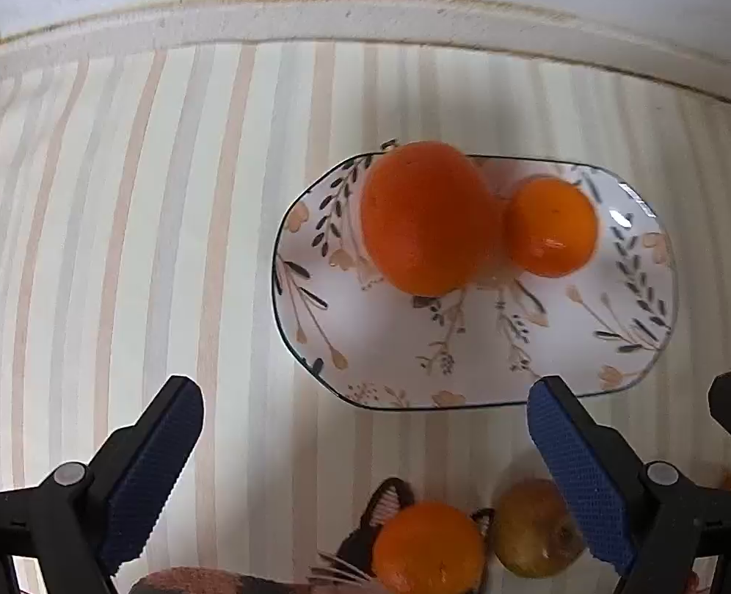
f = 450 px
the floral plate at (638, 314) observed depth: 28.2 centimeters.
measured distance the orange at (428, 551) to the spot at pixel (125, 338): 23.4 centimeters.
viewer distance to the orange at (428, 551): 21.9 centimeters.
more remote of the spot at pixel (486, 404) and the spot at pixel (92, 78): The spot at pixel (92, 78).
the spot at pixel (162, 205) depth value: 29.5 centimeters.
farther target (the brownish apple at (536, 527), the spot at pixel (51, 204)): The spot at pixel (51, 204).
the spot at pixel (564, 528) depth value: 21.4 centimeters.
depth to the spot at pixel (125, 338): 27.8 centimeters.
